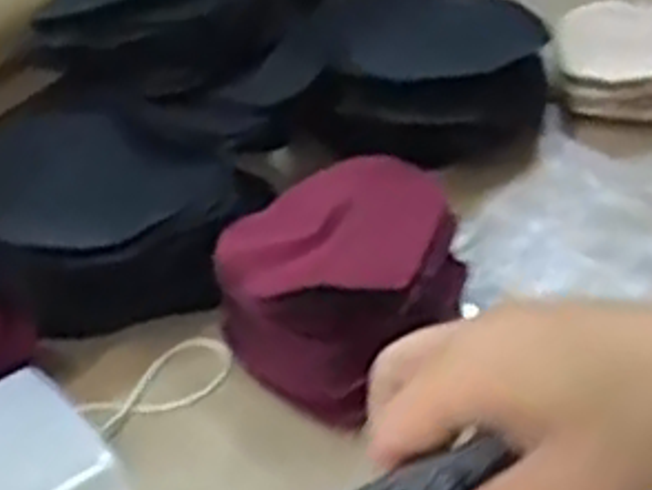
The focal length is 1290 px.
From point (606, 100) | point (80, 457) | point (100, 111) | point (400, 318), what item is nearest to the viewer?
point (80, 457)

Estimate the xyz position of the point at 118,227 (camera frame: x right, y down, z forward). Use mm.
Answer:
(-89, -8, 554)

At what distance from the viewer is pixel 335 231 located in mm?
562

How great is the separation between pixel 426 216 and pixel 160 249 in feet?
0.377

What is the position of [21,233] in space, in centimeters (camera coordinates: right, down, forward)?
(-13.0, -0.5, 55.1)

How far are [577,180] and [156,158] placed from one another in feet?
0.705

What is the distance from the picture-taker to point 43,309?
556 mm

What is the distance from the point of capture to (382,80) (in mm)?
641

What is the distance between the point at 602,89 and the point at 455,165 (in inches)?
3.43

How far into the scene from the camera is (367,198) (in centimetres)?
57.4

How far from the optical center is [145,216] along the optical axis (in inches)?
22.03

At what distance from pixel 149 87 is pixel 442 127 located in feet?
0.483

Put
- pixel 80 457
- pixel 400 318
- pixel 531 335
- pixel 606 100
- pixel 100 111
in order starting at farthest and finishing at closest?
pixel 606 100 > pixel 100 111 > pixel 400 318 > pixel 80 457 > pixel 531 335

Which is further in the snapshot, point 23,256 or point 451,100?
point 451,100

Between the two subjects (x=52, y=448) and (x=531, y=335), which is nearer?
(x=531, y=335)

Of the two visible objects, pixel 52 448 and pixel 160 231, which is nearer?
pixel 52 448

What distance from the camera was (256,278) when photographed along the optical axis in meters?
0.548

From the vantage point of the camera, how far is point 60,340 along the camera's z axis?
56.2cm

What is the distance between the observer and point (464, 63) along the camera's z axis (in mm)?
651

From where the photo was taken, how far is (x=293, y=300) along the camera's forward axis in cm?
54.0

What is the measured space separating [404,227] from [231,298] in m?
0.080

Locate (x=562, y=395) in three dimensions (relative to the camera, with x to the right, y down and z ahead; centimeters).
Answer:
(6.4, 4.1, 35.0)

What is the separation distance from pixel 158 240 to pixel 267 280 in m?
0.049
